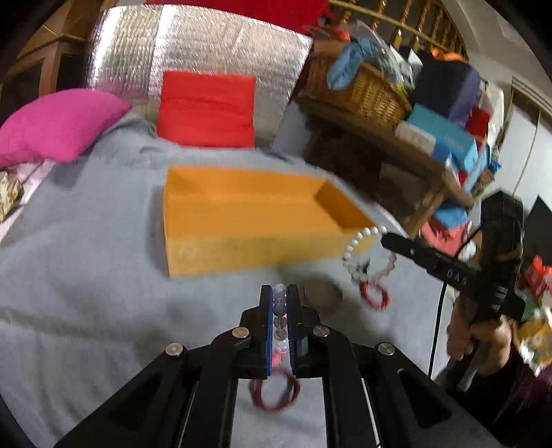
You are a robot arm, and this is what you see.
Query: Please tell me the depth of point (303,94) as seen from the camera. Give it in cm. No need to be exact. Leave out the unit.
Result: 86
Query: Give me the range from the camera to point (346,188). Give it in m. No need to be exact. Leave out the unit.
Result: 0.68
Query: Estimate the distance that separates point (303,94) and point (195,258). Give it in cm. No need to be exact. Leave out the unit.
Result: 98
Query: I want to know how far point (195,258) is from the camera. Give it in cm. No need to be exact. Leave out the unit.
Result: 23
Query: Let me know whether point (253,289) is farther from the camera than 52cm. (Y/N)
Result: N
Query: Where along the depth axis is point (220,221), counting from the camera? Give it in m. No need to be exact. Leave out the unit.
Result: 0.35
